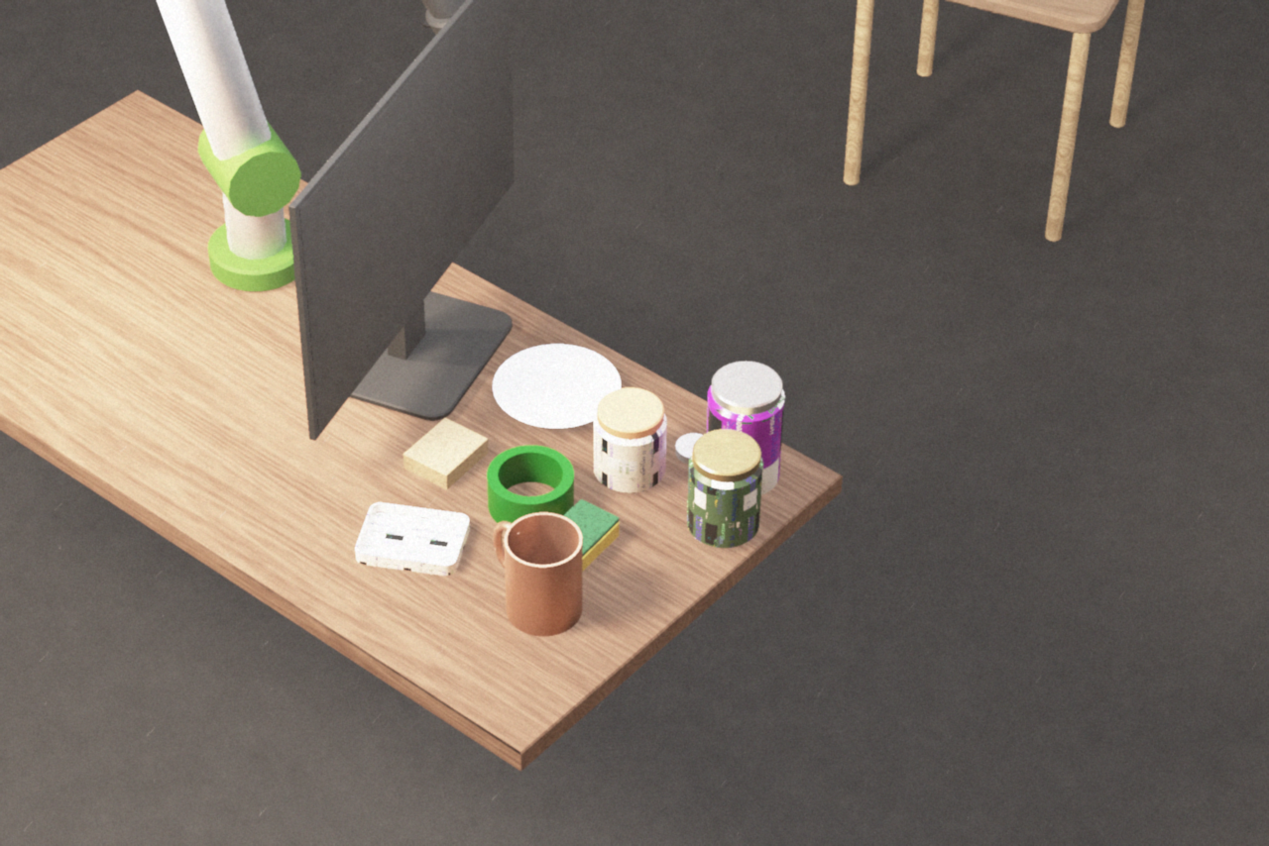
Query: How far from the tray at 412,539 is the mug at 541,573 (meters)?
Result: 0.24
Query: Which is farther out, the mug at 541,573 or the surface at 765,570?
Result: surface at 765,570
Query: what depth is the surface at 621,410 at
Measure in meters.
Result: 3.19
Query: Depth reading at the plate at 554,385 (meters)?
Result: 3.37
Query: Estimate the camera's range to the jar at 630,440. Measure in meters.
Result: 3.17
